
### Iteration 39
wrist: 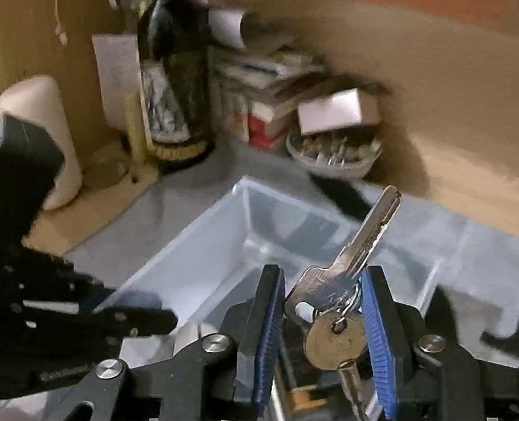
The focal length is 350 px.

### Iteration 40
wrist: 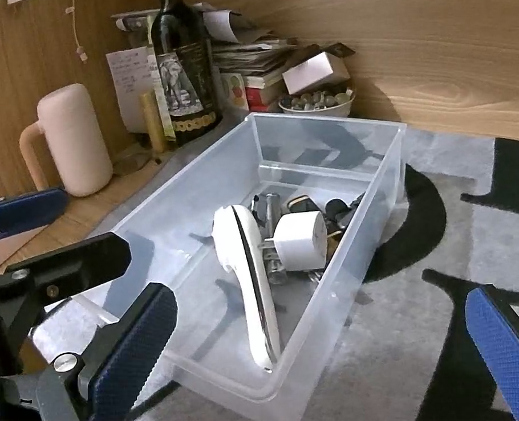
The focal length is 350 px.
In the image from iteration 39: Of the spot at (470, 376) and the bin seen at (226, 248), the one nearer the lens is the spot at (470, 376).
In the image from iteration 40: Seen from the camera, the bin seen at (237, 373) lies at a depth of 20.9 centimeters.
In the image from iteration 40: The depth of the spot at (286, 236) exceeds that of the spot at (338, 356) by 3.9 centimeters.
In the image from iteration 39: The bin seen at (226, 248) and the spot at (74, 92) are 32.7 centimeters apart.
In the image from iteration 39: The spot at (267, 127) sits 37.5 centimeters from the camera.
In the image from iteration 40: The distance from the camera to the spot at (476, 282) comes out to 21.9 centimeters.
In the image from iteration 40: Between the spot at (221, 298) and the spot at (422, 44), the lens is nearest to the spot at (221, 298).
